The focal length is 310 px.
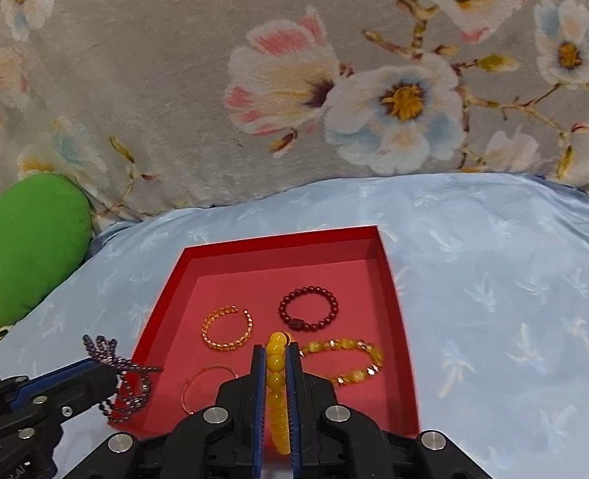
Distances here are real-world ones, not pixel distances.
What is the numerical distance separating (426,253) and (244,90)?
33.2 centimetres

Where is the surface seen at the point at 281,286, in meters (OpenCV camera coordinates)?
(-0.016, 0.055, 0.357)

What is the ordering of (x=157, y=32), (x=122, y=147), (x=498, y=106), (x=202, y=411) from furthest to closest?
(x=122, y=147) → (x=498, y=106) → (x=157, y=32) → (x=202, y=411)

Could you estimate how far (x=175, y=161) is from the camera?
0.50m

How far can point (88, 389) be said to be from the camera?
0.11m

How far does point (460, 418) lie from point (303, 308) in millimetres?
195

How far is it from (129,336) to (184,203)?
312 mm

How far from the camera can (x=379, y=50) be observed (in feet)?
1.14

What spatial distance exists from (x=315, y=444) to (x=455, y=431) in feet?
0.64

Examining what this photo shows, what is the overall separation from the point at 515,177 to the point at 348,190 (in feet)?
0.97

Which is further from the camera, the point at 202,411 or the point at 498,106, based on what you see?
the point at 498,106

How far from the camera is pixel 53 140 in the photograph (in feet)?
1.51

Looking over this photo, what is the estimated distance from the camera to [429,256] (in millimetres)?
345

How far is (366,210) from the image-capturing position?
15.94 inches

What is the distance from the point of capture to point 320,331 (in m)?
0.29

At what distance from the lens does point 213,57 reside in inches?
14.57

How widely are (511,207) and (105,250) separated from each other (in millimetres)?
660

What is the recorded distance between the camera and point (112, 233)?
0.60 m

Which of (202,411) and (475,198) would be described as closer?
(202,411)

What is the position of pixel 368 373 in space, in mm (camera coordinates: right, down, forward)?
(65, 113, 242)

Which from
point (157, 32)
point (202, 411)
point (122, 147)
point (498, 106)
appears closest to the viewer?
point (202, 411)

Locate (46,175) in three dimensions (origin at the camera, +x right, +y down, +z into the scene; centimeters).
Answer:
(-54.6, -16.5, 51.5)

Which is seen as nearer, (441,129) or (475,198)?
(475,198)
